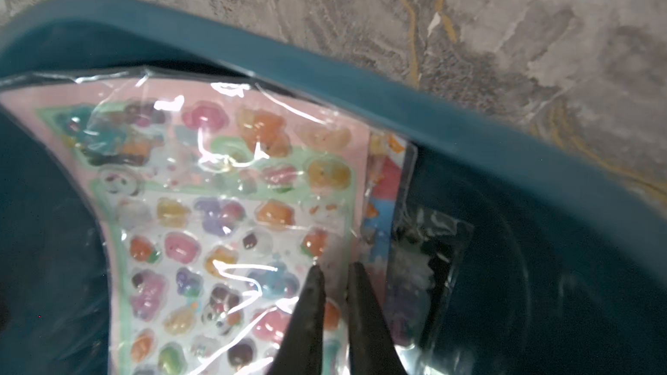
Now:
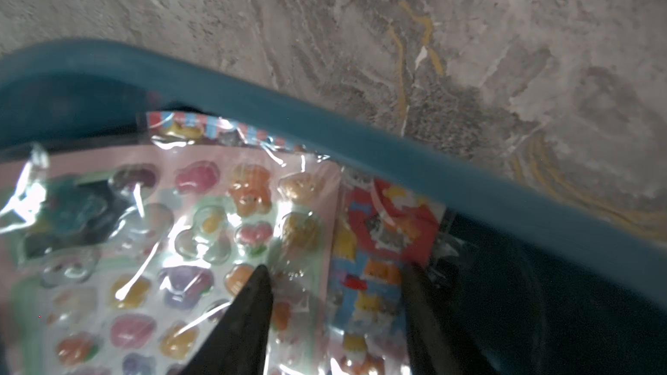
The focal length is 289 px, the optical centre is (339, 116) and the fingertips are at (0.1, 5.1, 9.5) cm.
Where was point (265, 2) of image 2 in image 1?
out of view
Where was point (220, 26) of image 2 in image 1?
[239, 2]
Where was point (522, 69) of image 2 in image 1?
[542, 31]
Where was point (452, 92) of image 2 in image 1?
[466, 59]
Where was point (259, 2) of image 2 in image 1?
out of view
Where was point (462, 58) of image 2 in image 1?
[477, 23]
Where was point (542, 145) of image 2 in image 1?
[564, 111]
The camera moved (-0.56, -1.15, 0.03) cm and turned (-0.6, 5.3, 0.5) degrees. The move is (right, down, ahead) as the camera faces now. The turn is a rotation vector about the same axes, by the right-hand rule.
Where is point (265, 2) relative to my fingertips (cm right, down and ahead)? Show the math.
Same point in image 1: out of view, so can't triangulate
Depth by eye ≈ 11.3 cm
Right of the camera ≈ -2.9 cm
Down from the camera ≈ -4.2 cm
Offset = (right, down, depth) - fingertips = (-2.9, -4.2, 11.3) - (0.1, 5.1, 9.5) = (-3.0, -9.3, 1.8) cm
If I closed now, would that point be between the fingertips? no
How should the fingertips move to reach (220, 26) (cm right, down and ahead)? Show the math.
Same point in image 1: (239, 2)
Lens distortion: small, but non-square pixels can throw off triangulation
Depth by eye ≈ 11.7 cm
Right of the camera ≈ -4.8 cm
Down from the camera ≈ -3.4 cm
Offset = (right, down, depth) - fingertips = (-4.8, -3.4, 11.7) - (0.1, 5.1, 9.5) = (-4.9, -8.5, 2.2) cm
If I closed now, would that point be between the fingertips? no
